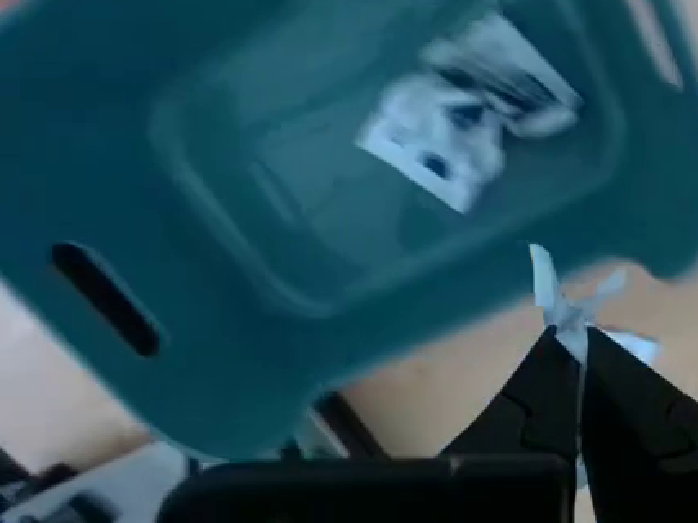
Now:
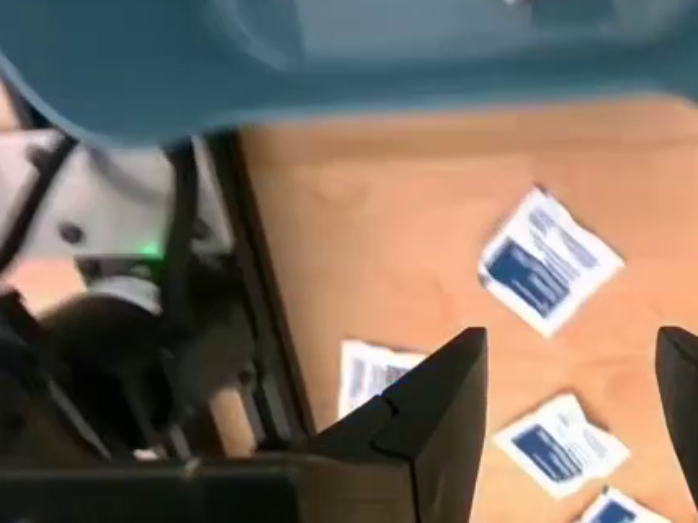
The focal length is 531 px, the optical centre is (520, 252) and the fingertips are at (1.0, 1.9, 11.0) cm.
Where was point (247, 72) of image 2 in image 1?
[308, 333]
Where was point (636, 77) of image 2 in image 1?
[594, 243]
